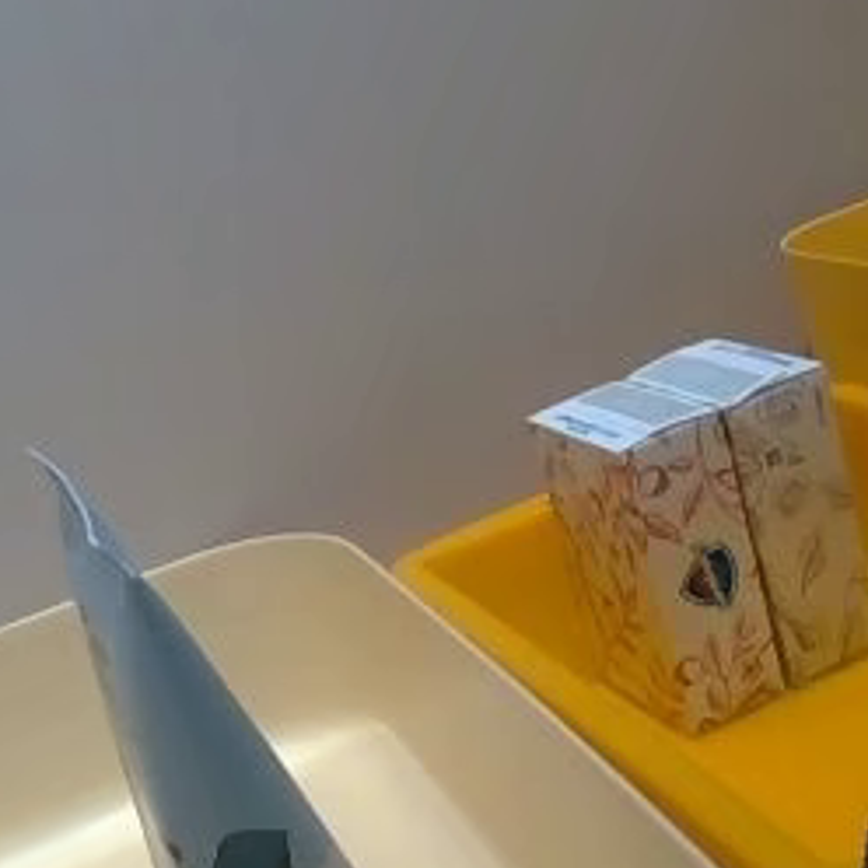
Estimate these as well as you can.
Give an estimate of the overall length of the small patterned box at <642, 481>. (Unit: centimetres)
Along its longest axis, the small patterned box at <642, 481> measures 11 cm.

